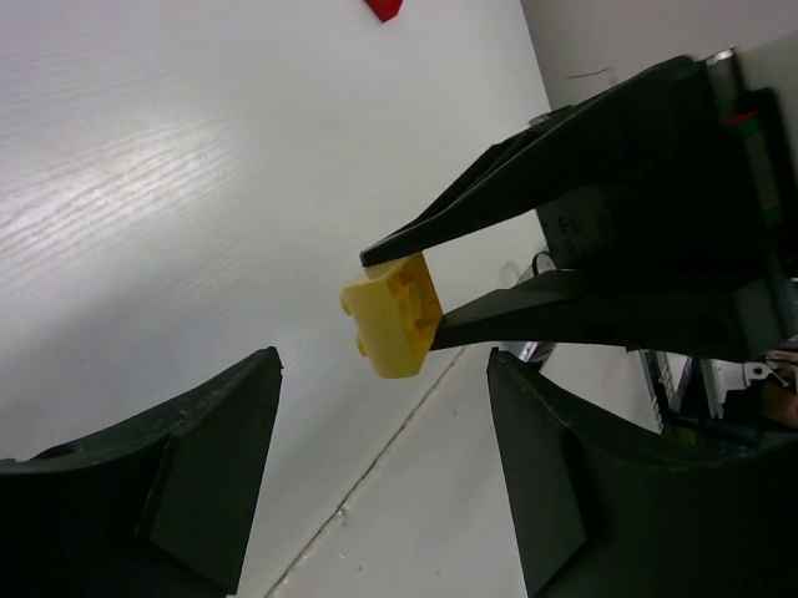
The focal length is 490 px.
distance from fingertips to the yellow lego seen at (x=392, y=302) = 18 millimeters
